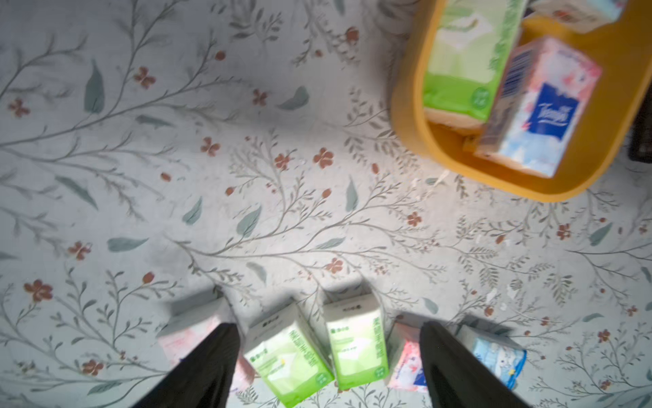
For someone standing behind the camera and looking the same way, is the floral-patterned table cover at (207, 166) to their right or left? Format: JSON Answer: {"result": "left"}
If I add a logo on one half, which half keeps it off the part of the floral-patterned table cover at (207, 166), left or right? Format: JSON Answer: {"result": "right"}
